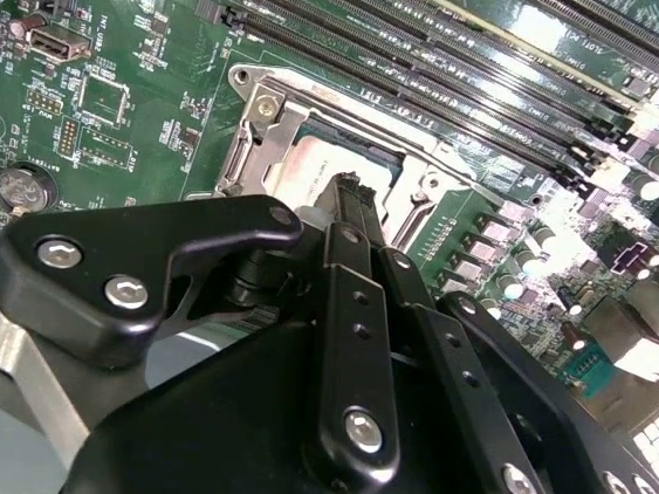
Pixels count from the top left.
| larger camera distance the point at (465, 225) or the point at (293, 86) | The point at (465, 225) |
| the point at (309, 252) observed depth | 0.119 metres |
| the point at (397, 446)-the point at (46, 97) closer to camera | The point at (397, 446) |
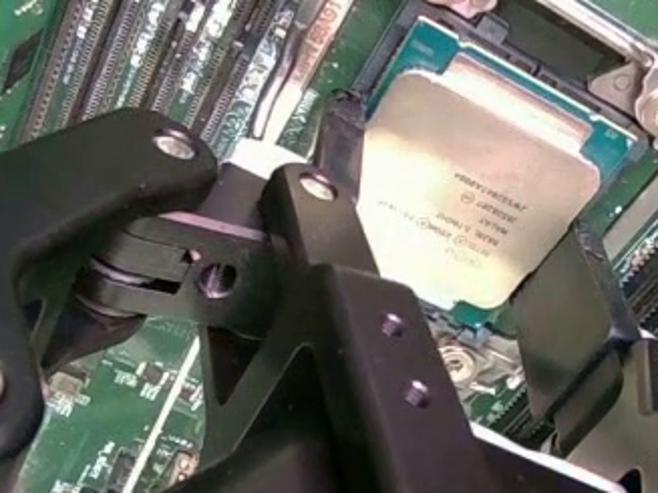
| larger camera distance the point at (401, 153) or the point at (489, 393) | The point at (489, 393) |
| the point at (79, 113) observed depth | 0.150 metres |
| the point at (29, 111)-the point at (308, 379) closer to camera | The point at (308, 379) |
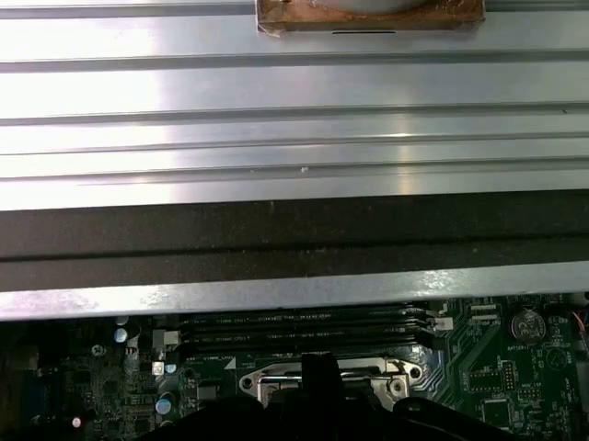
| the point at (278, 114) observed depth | 0.245 metres |
